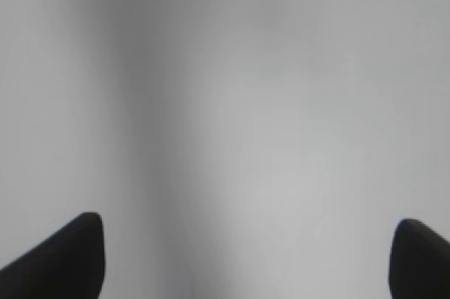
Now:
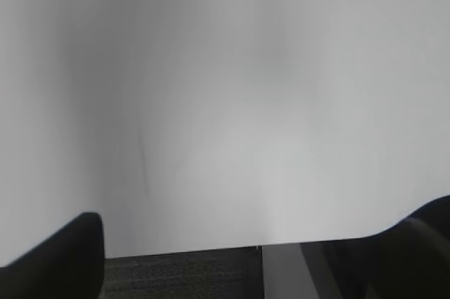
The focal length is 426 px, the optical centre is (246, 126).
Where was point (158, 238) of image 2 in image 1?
out of view
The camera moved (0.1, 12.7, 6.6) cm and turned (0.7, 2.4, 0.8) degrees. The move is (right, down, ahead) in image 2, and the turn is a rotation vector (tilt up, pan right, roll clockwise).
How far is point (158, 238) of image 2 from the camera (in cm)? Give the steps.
Match in image 1: out of view, so can't triangulate
Depth by eye ~ 30.7 cm
